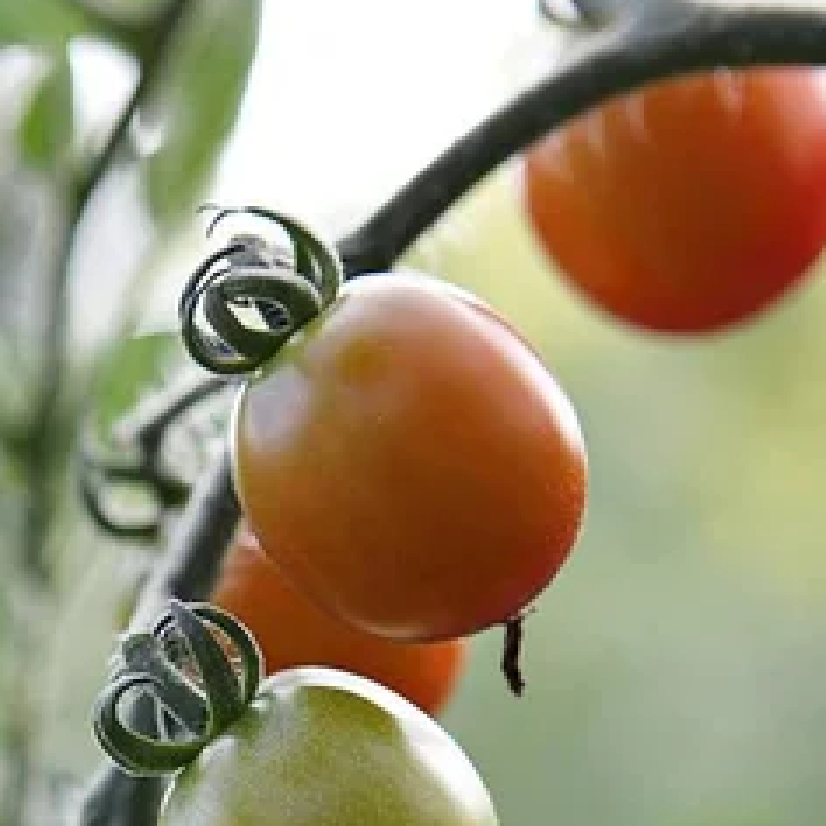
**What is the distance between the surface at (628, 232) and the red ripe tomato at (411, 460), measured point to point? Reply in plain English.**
The distance is about 7 cm.

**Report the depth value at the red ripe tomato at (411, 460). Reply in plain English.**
Roughly 29 cm.

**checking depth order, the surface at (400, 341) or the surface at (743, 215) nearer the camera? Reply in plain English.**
Looks like the surface at (400, 341).

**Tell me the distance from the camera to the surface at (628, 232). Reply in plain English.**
The camera is 35 cm from the surface at (628, 232).

